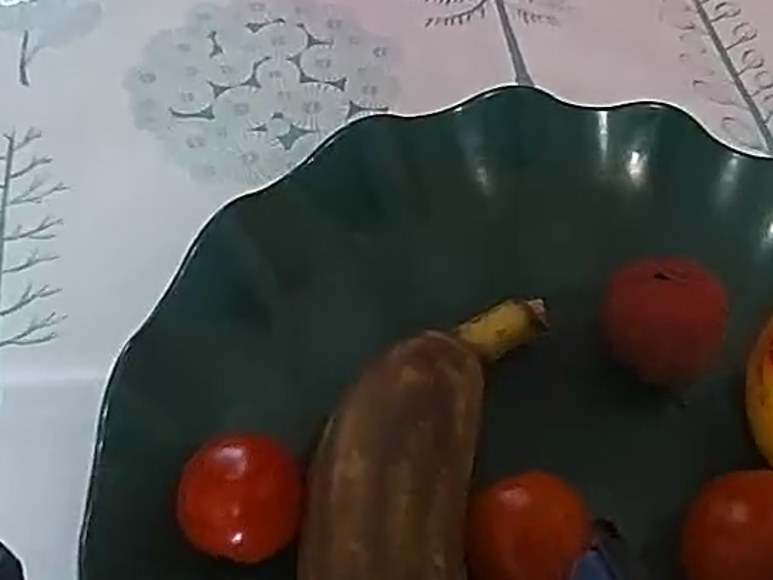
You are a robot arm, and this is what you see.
**Question:** I need the width of the small red tomato seen at (238, 503).
A. 0.03 m
B. 0.12 m
C. 0.06 m
**Answer:** A

**Question:** Let me know the depth of the browned banana seen at (380, 542).
A. 0.08 m
B. 0.34 m
C. 0.17 m
**Answer:** C

**Question:** At what distance from the camera does the small red tomato seen at (238, 503) appear?
A. 0.12 m
B. 0.08 m
C. 0.18 m
**Answer:** C

